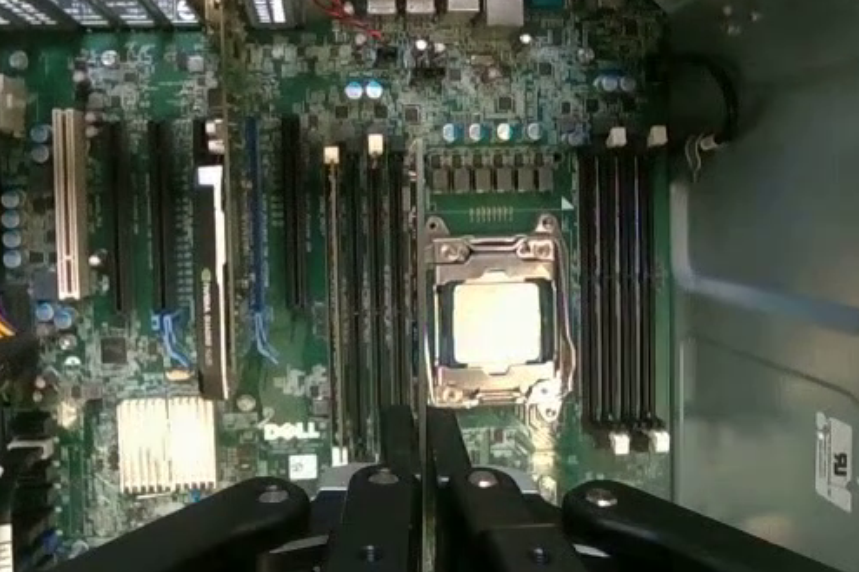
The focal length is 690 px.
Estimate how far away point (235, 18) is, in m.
0.278
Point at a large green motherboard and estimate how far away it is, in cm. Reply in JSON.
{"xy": [492, 106], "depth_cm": 33.3}
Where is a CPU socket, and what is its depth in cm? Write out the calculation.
Location: (496, 289)
Edges: (494, 237), (499, 402)
Apparent size = √((499 - 494)² + (402 - 237)²) = 165 px
Real size ≈ 8.0 cm
Distance = focal length × real size / apparent size = 690 × 8.0 / 165 = 33.5 cm
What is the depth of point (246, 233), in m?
0.291
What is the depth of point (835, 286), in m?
0.231
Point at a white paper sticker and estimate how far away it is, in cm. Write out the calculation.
Location: (832, 432)
Edges: (834, 418), (834, 503)
Apparent size = 503 - 418 = 85 px
Real size ≈ 3.0 cm
Distance = focal length × real size / apparent size = 690 × 3.0 / 85 = 24.4 cm
